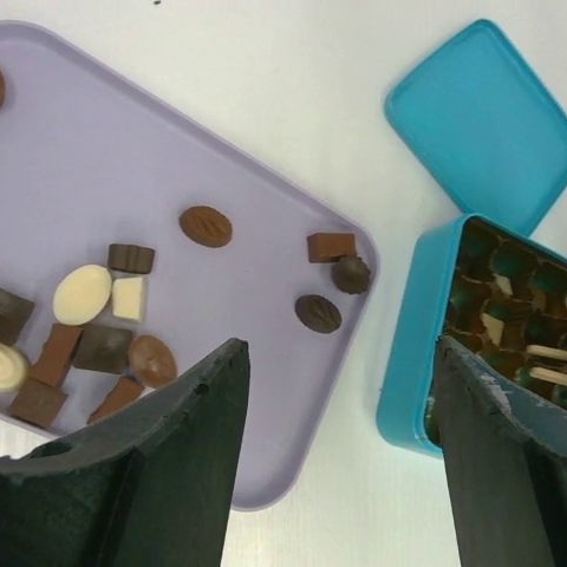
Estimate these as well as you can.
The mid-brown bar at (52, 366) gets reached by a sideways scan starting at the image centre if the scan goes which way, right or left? Left
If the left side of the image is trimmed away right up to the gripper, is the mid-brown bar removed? Yes
